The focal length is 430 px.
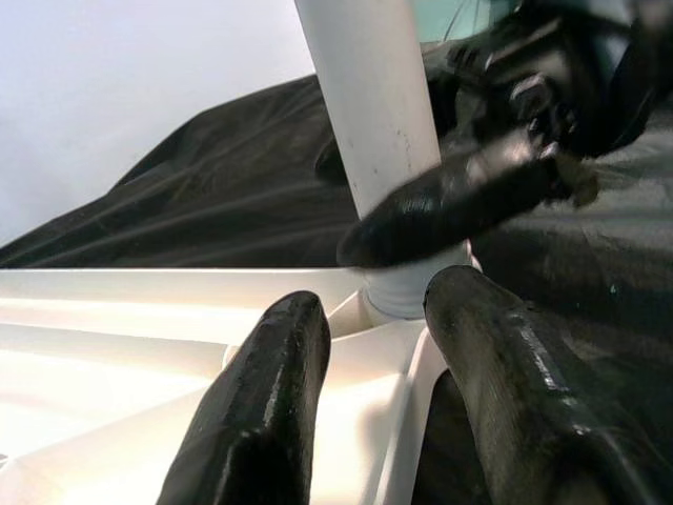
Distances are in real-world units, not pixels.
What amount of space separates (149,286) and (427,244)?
0.199 meters

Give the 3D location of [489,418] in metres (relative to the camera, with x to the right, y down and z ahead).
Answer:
(0.025, 0.028, 0.070)

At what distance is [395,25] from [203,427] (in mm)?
114

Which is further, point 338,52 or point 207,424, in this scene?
point 338,52

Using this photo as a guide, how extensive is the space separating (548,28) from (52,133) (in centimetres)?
53.3

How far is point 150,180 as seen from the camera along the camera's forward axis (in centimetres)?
47.5

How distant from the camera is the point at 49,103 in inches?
18.77

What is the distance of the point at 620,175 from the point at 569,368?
22.7 cm

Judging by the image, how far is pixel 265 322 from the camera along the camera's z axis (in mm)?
82

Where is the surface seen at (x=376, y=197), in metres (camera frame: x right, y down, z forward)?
(0.013, -0.018, 0.147)

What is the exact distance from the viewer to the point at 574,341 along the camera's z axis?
0.575 ft

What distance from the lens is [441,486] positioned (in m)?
0.146

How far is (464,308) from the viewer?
83 millimetres

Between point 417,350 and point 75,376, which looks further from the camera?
point 75,376

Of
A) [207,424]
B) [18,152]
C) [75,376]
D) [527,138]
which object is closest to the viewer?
[207,424]

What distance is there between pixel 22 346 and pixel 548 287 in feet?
1.039

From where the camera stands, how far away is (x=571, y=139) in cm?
13.3

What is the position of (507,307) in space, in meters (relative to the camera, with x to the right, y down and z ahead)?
(0.029, 0.010, 0.074)

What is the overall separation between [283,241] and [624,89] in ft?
0.712

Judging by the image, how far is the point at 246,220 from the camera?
337 millimetres

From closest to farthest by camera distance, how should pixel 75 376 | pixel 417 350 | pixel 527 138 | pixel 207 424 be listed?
pixel 207 424 < pixel 527 138 < pixel 417 350 < pixel 75 376

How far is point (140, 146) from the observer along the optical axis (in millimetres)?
554

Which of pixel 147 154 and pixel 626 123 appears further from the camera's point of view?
pixel 147 154
